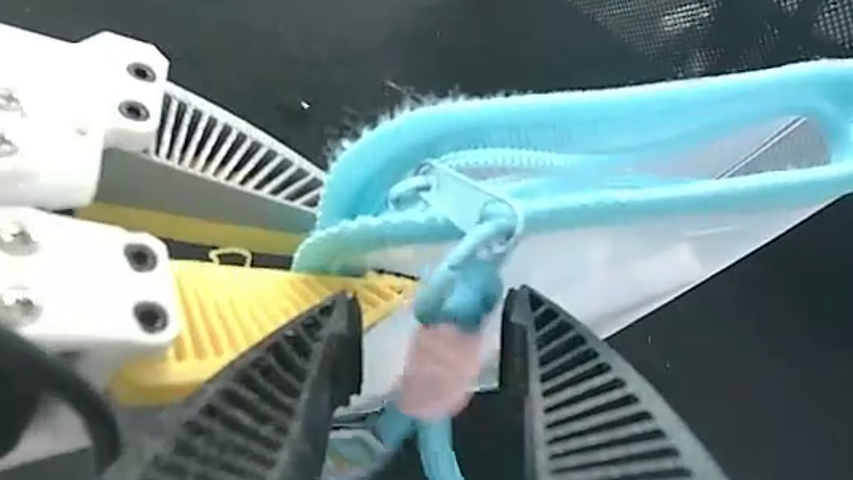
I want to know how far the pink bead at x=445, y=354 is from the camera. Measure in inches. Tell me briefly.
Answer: 5.8 inches, roughly.
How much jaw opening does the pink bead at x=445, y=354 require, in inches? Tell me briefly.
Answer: Around 0.6 inches across.
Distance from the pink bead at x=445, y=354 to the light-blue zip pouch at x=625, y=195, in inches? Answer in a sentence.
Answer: It comes to 1.9 inches.
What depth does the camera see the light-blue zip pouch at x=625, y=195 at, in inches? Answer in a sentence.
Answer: That's 5.6 inches.
